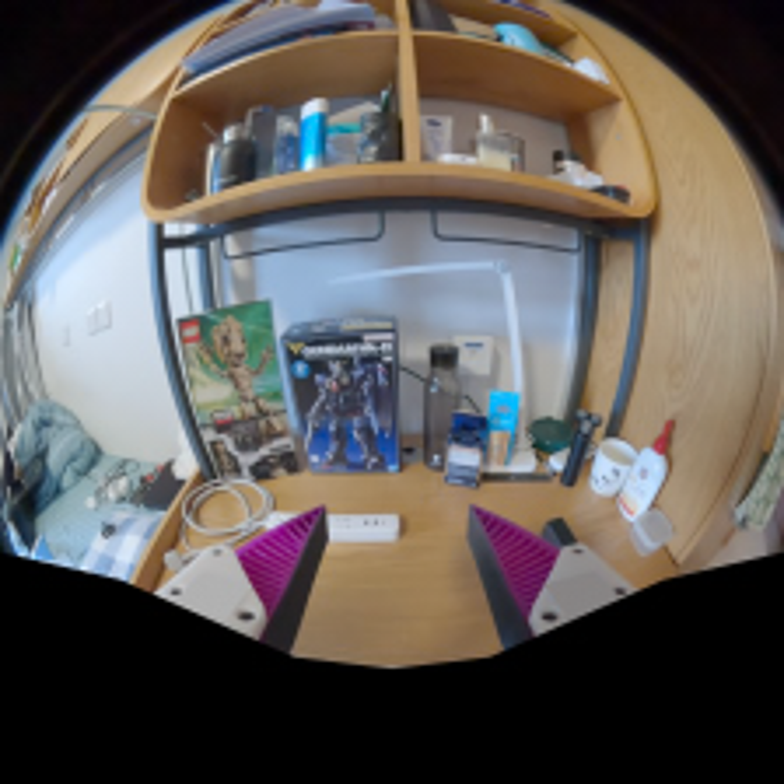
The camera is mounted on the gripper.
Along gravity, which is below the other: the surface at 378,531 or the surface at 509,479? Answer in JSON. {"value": "surface at 509,479"}
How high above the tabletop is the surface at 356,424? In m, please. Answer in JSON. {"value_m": 0.126}
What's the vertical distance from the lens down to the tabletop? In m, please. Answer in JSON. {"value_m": 0.416}
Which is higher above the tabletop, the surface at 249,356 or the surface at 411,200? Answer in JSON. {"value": "surface at 411,200"}
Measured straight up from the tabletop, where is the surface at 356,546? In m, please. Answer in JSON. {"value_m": 0.000}
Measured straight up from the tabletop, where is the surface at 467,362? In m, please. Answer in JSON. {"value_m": 0.193}
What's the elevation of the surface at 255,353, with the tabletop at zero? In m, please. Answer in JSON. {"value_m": 0.268}
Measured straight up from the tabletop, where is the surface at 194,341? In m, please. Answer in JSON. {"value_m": 0.313}
